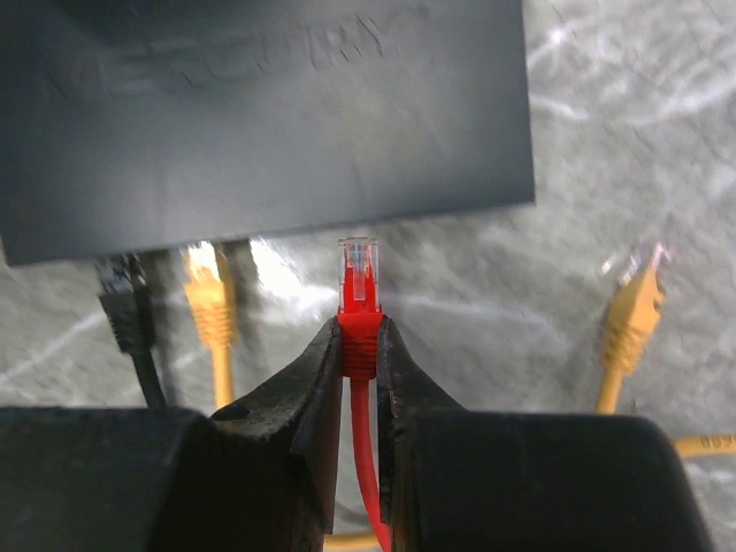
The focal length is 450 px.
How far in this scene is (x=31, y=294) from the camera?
16.5cm

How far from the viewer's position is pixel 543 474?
0.03 m

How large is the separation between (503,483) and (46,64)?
156mm

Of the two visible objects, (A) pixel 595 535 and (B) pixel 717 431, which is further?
(B) pixel 717 431

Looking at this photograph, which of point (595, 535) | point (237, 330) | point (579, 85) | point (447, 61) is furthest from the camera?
point (237, 330)

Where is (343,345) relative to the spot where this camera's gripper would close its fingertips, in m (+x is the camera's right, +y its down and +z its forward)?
(-0.004, 0.003, -0.017)

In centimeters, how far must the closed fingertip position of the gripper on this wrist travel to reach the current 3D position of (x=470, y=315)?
3.9

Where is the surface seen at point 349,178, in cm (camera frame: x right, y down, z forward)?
(-0.8, -2.6, 12.7)

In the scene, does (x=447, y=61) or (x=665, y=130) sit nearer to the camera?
(x=447, y=61)

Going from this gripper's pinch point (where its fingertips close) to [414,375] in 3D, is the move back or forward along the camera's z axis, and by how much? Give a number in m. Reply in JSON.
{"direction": "back", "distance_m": 0.053}

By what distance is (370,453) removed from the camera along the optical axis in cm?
15.0

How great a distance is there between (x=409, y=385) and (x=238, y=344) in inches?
3.67

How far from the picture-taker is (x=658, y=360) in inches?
6.16

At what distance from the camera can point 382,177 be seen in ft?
0.41

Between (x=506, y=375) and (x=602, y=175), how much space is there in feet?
0.24

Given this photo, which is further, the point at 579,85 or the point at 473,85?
the point at 579,85

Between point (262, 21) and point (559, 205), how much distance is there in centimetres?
10.5

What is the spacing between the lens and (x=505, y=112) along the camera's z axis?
0.12 meters

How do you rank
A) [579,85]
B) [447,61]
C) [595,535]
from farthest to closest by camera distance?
[579,85], [447,61], [595,535]

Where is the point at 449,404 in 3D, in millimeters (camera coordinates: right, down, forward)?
(13, 23, 81)

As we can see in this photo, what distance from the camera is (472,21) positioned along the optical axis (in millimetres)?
118

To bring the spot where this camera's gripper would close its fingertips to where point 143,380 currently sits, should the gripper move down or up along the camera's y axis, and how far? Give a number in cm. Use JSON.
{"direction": "down", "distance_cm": 1.8}

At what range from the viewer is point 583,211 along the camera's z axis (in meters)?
0.15

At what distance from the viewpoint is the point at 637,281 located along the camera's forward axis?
143mm

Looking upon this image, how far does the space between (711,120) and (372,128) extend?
0.357 feet

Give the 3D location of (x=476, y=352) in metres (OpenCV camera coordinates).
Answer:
(0.035, 0.028, 0.159)

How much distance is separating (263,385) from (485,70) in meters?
0.10
